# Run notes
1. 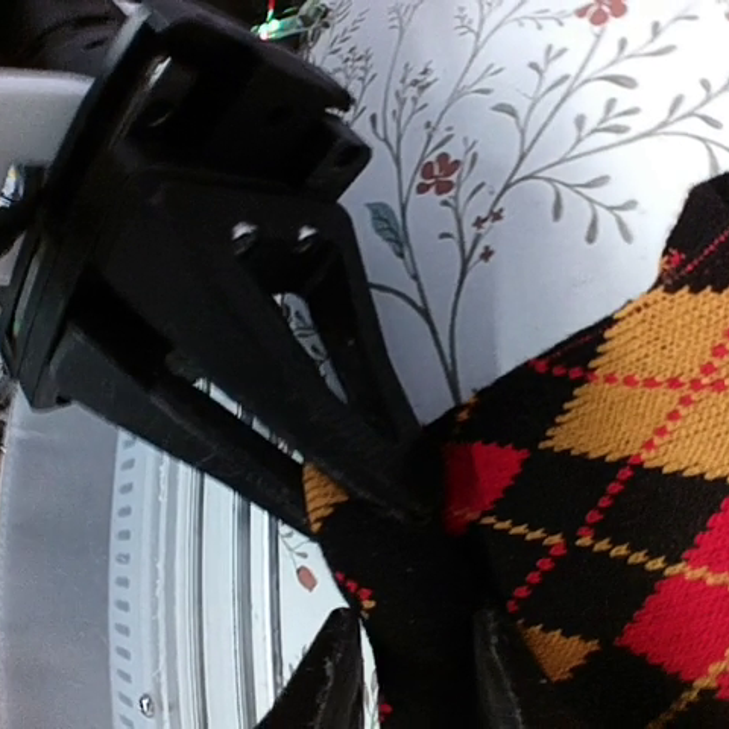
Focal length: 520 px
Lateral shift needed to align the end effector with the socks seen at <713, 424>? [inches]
right by 1.8 inches
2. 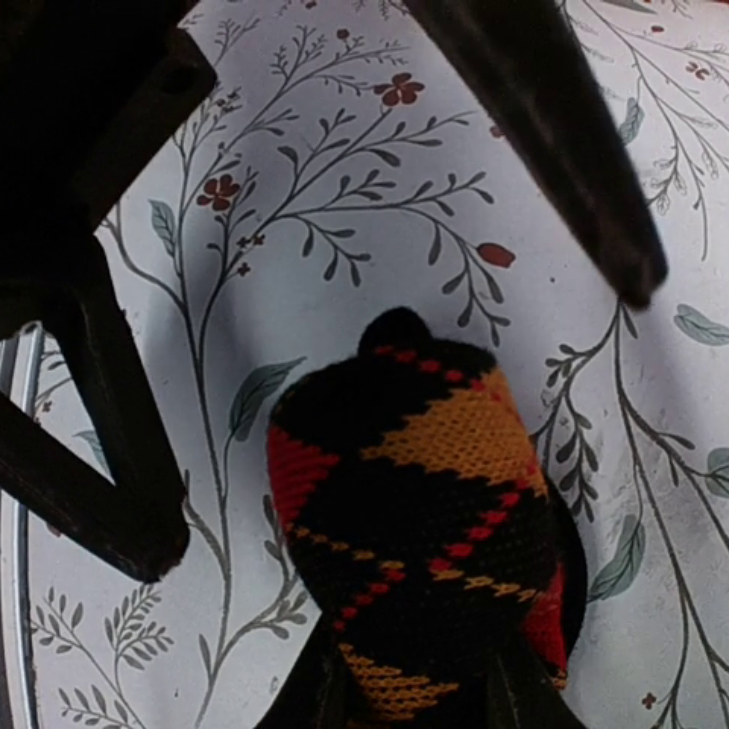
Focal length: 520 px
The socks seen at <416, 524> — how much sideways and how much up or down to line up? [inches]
left by 0.0 inches; up by 1.4 inches
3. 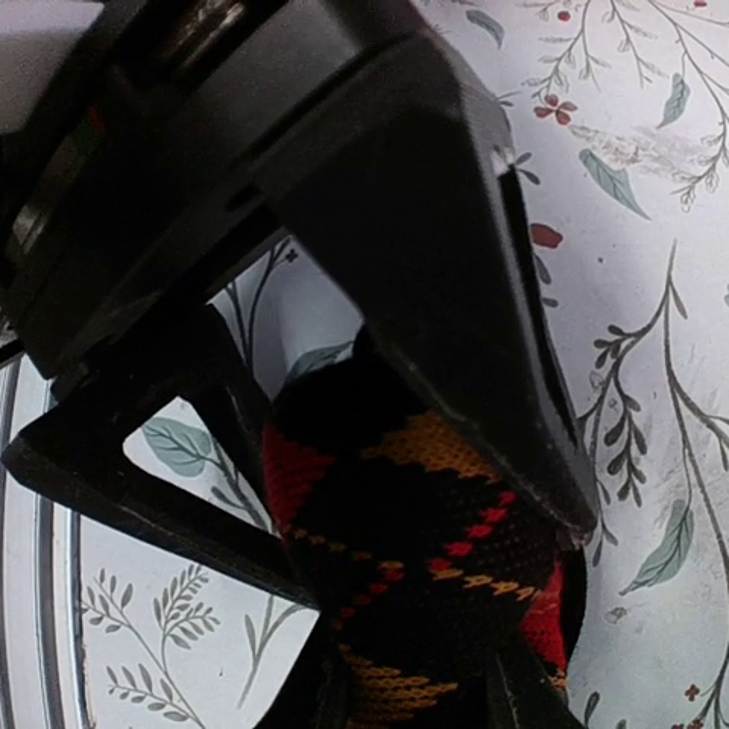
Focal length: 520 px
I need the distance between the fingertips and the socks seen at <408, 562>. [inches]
1.3 inches
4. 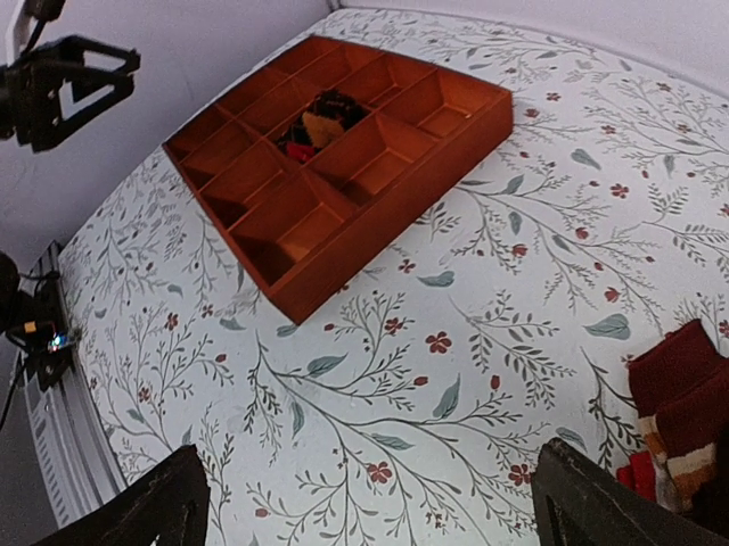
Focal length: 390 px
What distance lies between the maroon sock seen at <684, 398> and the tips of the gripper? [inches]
7.8 inches
